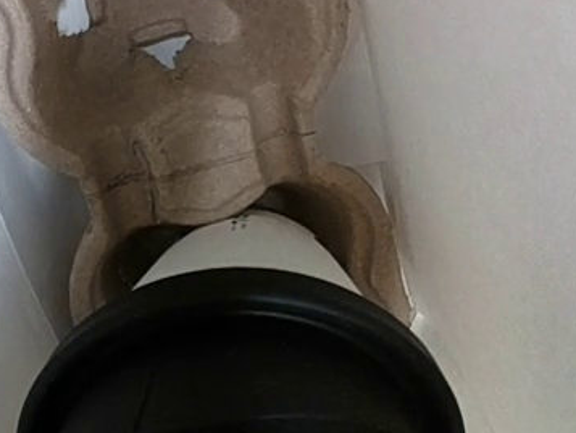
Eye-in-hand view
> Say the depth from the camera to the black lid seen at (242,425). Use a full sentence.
As far as I can tell, the black lid seen at (242,425) is 2.6in from the camera.
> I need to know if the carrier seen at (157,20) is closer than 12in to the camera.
Yes
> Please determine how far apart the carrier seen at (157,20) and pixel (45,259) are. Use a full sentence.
From the carrier seen at (157,20) to pixel (45,259) it is 3.3in.
